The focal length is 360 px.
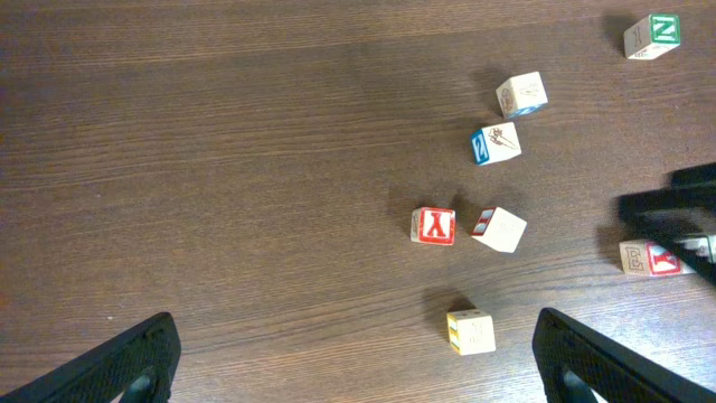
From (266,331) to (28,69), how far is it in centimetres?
32.5

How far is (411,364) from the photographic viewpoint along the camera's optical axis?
330mm

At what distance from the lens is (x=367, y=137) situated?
0.347m

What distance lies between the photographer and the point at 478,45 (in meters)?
0.365

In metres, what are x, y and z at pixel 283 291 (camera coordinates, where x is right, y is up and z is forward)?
(-0.068, -0.081, 0.328)

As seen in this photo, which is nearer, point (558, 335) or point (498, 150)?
point (558, 335)

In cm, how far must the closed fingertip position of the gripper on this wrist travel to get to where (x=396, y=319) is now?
25.1

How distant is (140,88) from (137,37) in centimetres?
5.1

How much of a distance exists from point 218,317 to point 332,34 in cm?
28.7

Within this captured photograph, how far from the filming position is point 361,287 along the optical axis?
1.094ft

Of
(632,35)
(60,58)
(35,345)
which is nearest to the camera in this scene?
(35,345)

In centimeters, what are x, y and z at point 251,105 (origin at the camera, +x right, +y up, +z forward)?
(-10.2, 9.1, 34.2)

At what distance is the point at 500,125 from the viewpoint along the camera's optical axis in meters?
0.326

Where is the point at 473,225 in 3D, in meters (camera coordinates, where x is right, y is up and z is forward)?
(0.110, -0.022, 0.347)

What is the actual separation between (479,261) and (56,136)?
16.00 inches

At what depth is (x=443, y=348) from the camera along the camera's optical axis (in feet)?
1.095

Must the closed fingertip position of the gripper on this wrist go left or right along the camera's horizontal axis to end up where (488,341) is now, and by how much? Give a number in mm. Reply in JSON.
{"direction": "right", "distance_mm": 110}

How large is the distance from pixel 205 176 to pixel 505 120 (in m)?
0.293

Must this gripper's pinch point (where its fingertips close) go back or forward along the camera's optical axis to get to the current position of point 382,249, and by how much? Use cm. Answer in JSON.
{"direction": "forward", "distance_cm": 24.3}

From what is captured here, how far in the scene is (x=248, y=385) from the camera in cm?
31.8

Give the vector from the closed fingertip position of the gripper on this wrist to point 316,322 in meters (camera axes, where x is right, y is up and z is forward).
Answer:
(-0.038, -0.075, 0.232)

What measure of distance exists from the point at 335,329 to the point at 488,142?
0.712 feet

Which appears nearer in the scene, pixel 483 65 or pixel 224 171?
pixel 224 171

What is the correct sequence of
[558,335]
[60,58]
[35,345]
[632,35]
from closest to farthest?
1. [558,335]
2. [35,345]
3. [60,58]
4. [632,35]

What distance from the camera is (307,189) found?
338 millimetres

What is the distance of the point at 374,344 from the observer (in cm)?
32.9

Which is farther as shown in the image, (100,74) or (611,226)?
(611,226)
